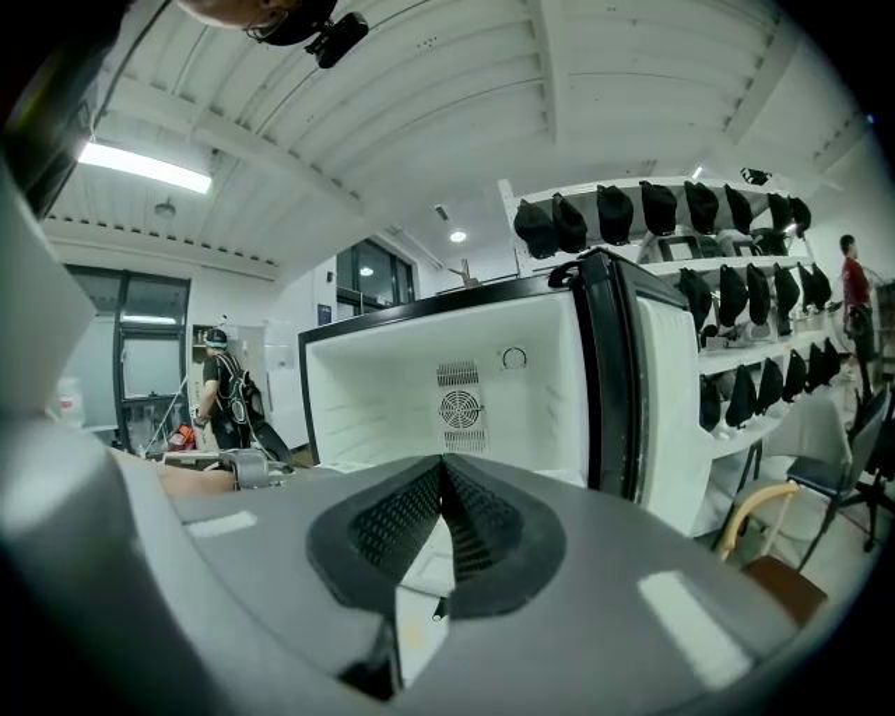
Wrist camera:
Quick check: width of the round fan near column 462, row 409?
91mm
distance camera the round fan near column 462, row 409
479mm
